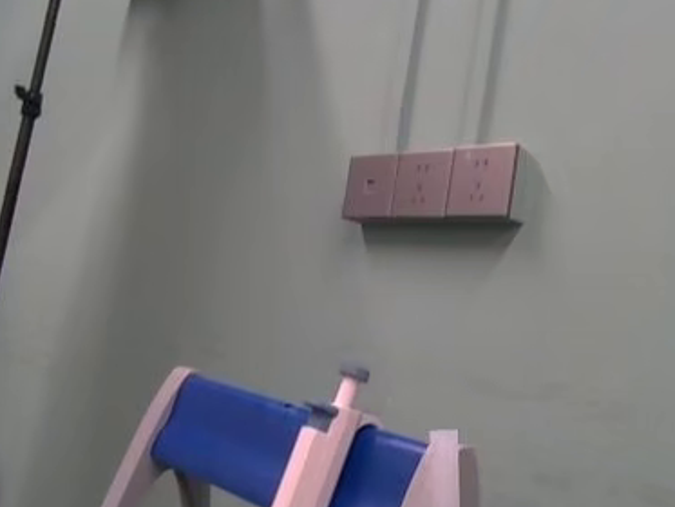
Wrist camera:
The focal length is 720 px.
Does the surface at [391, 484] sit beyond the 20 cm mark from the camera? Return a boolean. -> true
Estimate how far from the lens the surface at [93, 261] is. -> about 150.0 cm
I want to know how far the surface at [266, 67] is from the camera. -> about 121.6 cm
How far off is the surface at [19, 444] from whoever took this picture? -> about 157.7 cm
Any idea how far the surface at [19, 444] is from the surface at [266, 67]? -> about 98.7 cm
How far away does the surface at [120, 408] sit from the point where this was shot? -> about 132.4 cm
